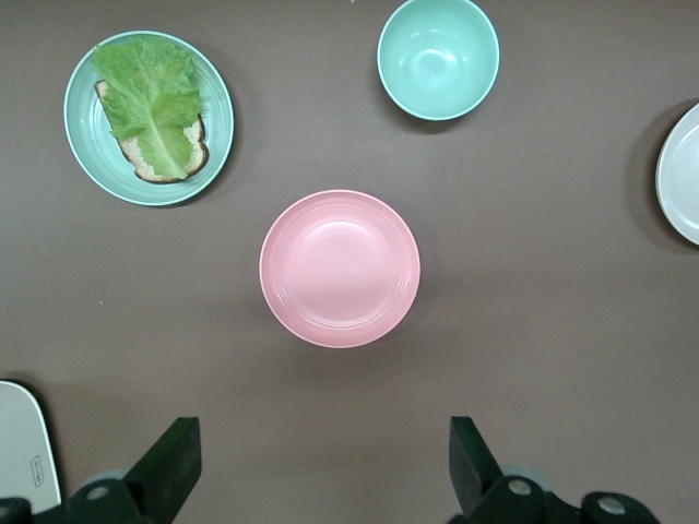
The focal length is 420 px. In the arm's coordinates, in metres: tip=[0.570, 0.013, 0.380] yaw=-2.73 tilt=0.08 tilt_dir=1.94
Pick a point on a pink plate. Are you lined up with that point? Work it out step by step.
Pink plate: pixel (341, 257)
Going straight down, the gripper lands at: (345, 265)
Error right in the picture ≈ -0.006 m
Error up in the picture ≈ 0.011 m
Picture right, in the arm's axes = (cos(yaw), sin(yaw)) = (cos(-2.73), sin(-2.73)) = (-0.916, -0.400)
Picture up, in the arm's axes = (-sin(yaw), cos(yaw)) = (0.400, -0.916)
Move = error right × picture right + error up × picture up = -0.006 × (-0.916, -0.400) + 0.011 × (0.400, -0.916) = (0.010, -0.008) m
Goal = tip + move = (0.570, 0.013) + (0.010, -0.008) = (0.580, 0.005) m
Distance to move = √(0.010² + (-0.008)²) = 0.013 m
Lined up (within 0.02 m)? 0.013 < 0.02, so yes
